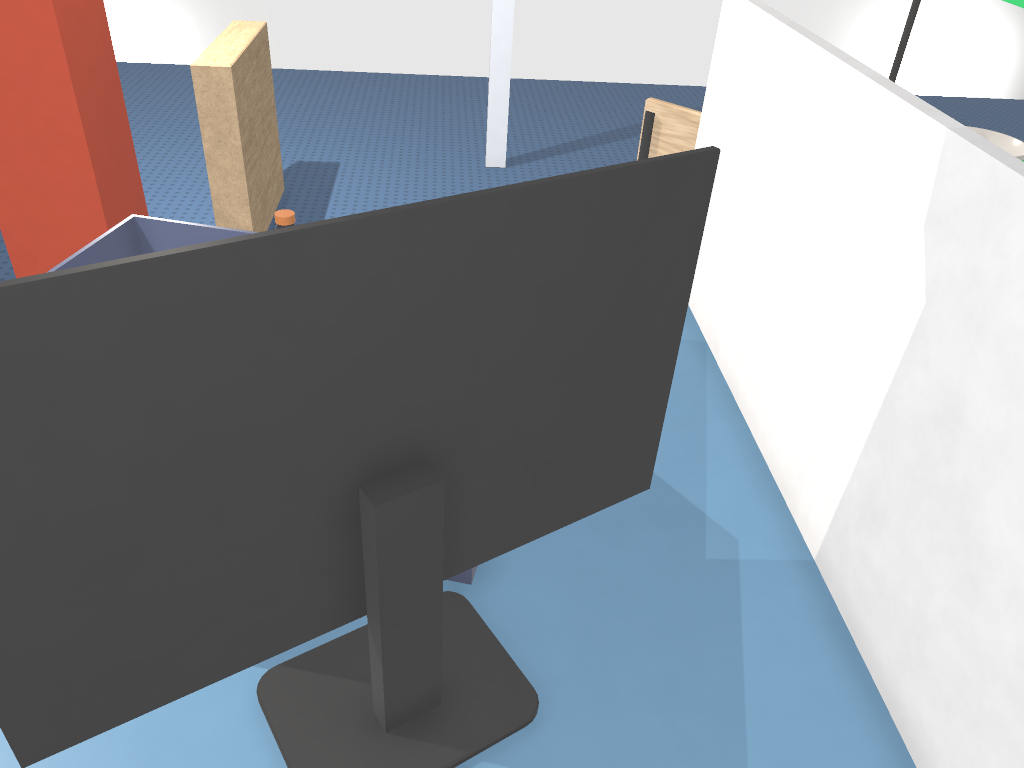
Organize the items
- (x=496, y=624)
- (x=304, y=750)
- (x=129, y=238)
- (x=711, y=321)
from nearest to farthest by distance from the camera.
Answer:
(x=304, y=750) → (x=496, y=624) → (x=129, y=238) → (x=711, y=321)

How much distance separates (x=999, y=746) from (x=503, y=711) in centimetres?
39.5

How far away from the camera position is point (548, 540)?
3.036ft

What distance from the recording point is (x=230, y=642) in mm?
586

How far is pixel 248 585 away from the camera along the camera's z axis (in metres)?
0.567

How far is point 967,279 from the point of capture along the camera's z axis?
2.168 feet

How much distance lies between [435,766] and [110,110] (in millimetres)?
2720

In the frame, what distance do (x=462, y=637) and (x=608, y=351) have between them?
334 mm

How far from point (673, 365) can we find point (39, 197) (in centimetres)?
262.4

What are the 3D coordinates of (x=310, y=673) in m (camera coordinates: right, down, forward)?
(-0.187, 0.268, 0.756)

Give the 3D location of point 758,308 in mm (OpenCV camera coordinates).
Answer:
(329, -101, 1091)

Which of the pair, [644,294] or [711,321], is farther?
[711,321]

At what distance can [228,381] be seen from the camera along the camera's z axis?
0.474 metres

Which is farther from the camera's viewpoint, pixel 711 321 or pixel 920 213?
pixel 711 321

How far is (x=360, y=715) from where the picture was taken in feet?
2.376

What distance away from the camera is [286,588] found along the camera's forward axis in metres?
0.589

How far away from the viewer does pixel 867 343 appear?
2.670 ft
